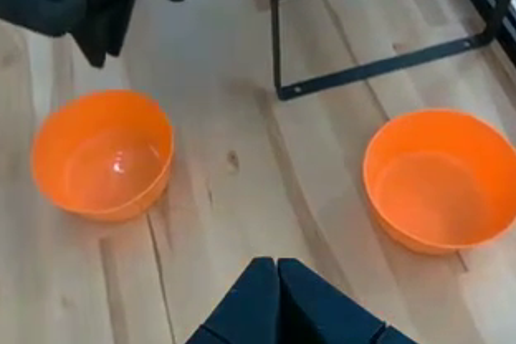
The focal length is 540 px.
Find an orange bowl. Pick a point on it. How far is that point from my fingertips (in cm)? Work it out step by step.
Where the fingertips would meet: at (287, 286), depth ~ 10.9 cm
Orange bowl: at (445, 184), depth ~ 44.5 cm
Forward = object depth - fingertip depth = 44.5 - 10.9 = 33.6 cm
Right of the fingertips ~ 16.4 cm
Down from the fingertips ~ -2.7 cm
Distance = sqrt(forward**2 + right**2 + down**2) = sqrt(33.6**2 + 16.4**2 + (-2.7)**2) = 37.5 cm
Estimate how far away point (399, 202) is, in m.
0.441
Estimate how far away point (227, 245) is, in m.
0.440
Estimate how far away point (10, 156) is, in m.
0.499
